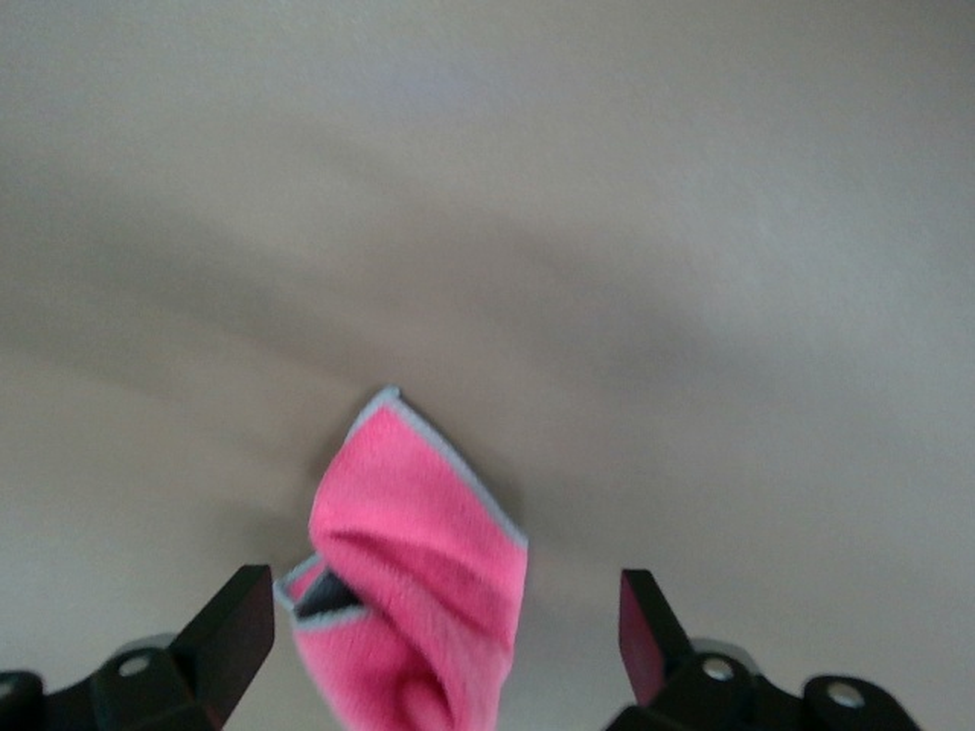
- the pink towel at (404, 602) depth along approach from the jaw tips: 7 centimeters
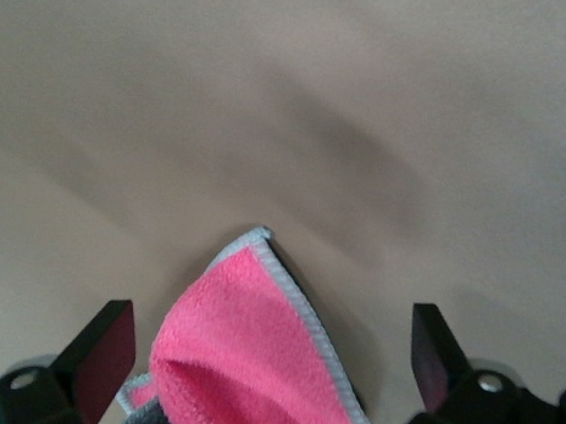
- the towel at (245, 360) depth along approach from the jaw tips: 3 centimeters
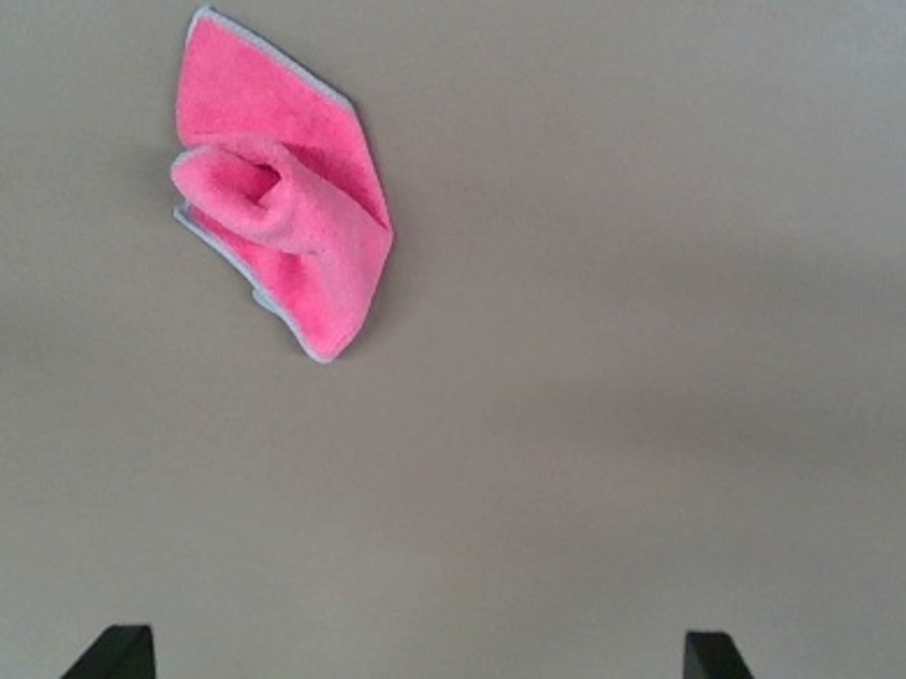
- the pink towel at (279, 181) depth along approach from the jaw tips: 31 centimeters
